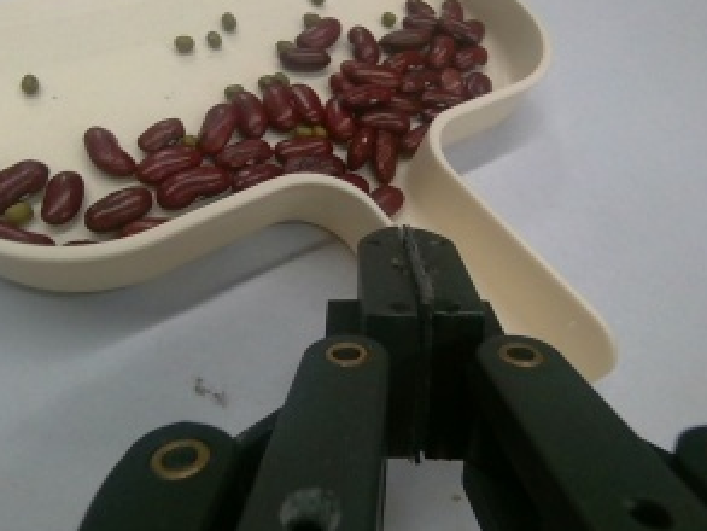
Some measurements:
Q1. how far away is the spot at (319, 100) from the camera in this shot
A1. about 14.5 cm

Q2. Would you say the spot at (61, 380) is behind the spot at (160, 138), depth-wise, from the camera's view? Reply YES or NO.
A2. NO

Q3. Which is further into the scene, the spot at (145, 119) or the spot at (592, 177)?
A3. the spot at (592, 177)

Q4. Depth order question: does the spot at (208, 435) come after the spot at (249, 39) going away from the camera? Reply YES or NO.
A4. NO

